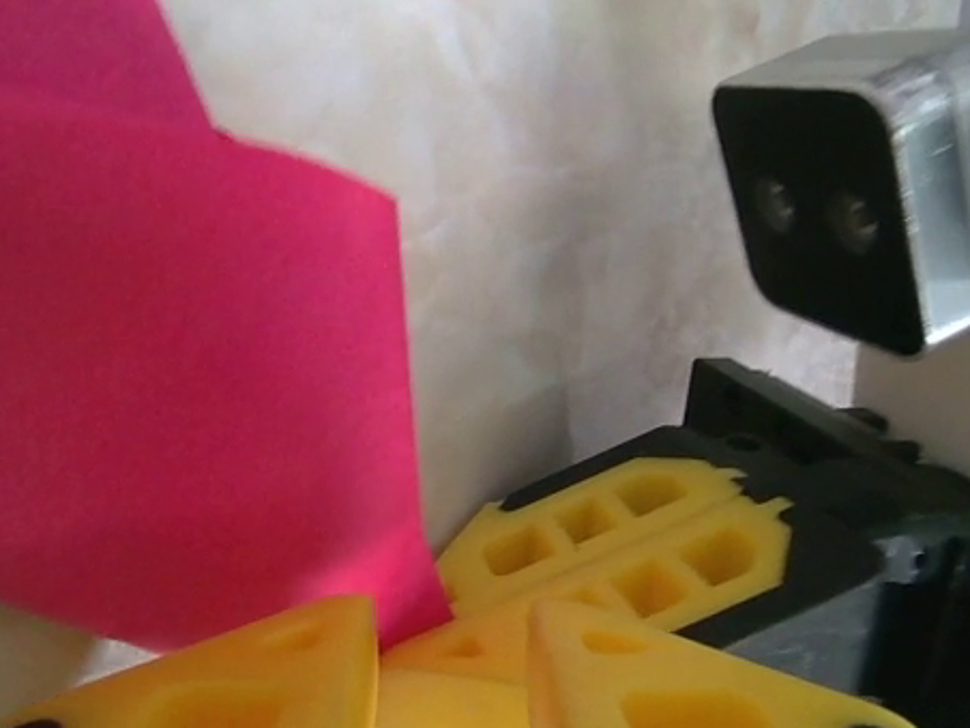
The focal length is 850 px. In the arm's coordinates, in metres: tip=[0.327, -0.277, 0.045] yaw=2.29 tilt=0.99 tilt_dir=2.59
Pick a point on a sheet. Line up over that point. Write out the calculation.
Sheet: pixel (52, 301)
Going straight down, the gripper lands at: (301, 577)
Gap right in the picture ≈ -0.027 m
Gap up in the picture ≈ 0.039 m
Picture right, in the arm's axes = (cos(yaw), sin(yaw)) = (cos(2.29), sin(2.29)) = (-0.659, 0.752)
Picture up, in the arm's axes = (-sin(yaw), cos(yaw)) = (-0.752, -0.659)
Move = gap right · picture right + gap up · picture up = -0.027 · (-0.659, 0.752) + 0.039 · (-0.752, -0.659) = (-0.012, -0.046) m
Goal = tip + move = (0.327, -0.277) + (-0.012, -0.046) = (0.315, -0.323) m
Length of the move = √((-0.012)² + (-0.046)²) = 0.048 m
Lined up before moving (within 0.02 m)? 0.048 ≥ 0.02, so no
